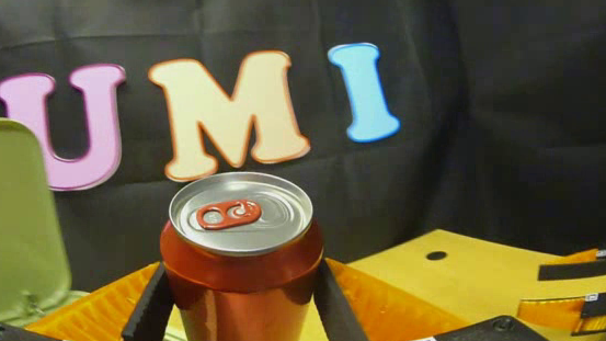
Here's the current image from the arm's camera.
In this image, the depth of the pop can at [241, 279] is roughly 0.106 meters.
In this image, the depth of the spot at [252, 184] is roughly 0.131 meters.
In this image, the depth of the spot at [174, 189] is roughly 0.705 meters.
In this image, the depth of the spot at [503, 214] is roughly 0.957 meters.
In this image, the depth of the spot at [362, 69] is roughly 0.883 meters.
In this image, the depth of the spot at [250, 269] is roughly 0.107 meters.
